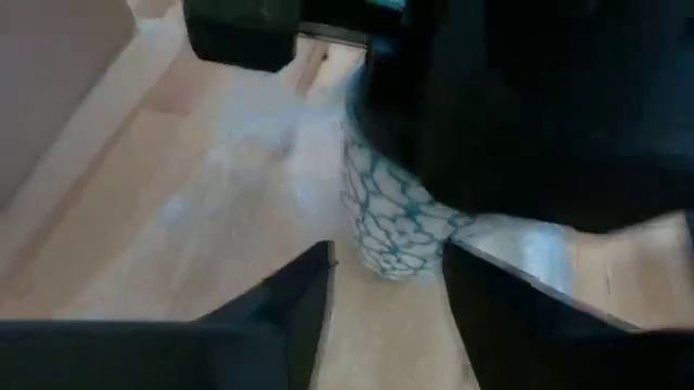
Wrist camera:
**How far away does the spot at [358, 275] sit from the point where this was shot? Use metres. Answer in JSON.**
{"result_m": 0.212}

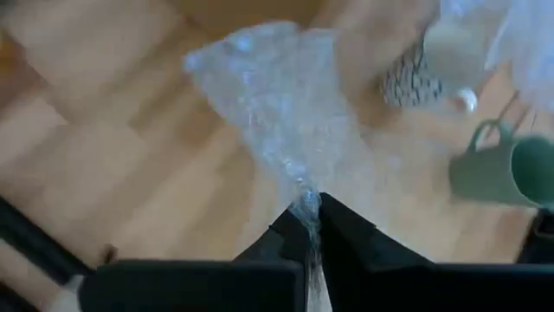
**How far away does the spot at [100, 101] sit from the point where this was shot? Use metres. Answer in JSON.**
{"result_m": 0.313}

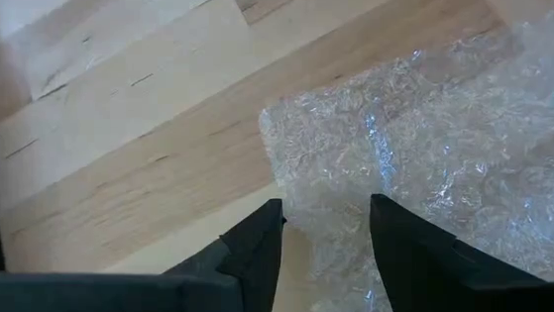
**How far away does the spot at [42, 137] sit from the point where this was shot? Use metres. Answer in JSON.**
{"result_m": 0.141}

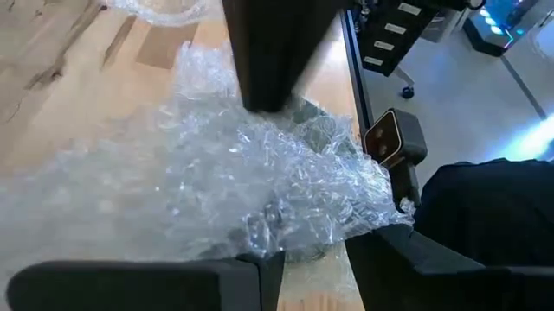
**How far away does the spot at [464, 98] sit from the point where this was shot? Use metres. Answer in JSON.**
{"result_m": 1.649}

